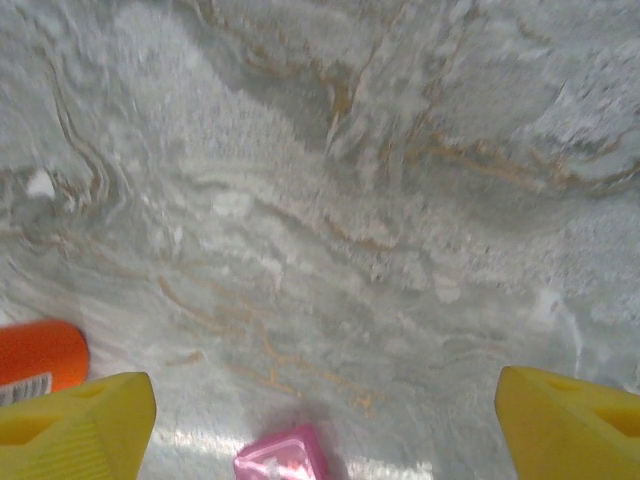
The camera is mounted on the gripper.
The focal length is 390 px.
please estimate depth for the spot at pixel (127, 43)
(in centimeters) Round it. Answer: Maybe 24 centimeters.
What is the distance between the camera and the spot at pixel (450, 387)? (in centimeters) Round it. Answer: Estimated at 19 centimeters.
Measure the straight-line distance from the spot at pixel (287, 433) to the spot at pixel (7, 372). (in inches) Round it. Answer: Approximately 5 inches.
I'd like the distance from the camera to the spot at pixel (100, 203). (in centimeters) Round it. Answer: About 24 centimeters.
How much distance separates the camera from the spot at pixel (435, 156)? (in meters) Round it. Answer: Its depth is about 0.20 meters.
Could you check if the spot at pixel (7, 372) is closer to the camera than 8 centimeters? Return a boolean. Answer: False
